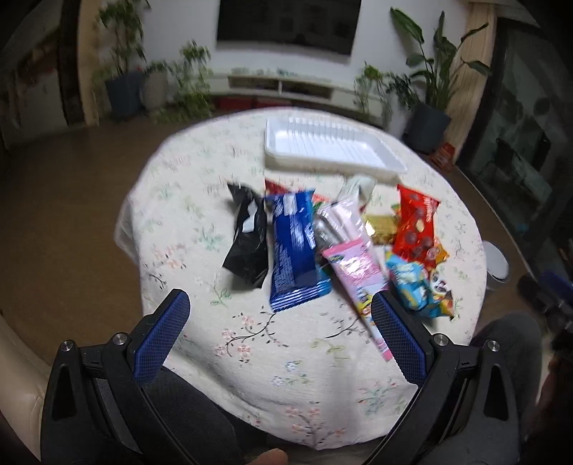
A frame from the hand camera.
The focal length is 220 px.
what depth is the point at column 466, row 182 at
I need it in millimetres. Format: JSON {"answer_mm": 1931}
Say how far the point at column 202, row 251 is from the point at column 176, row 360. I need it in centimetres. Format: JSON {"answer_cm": 12.1}
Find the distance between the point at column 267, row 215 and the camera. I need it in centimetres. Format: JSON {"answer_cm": 23.2}
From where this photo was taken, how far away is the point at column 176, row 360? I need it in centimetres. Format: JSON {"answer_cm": 17.3}
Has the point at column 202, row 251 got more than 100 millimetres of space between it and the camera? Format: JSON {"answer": true}
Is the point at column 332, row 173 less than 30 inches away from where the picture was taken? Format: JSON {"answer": true}
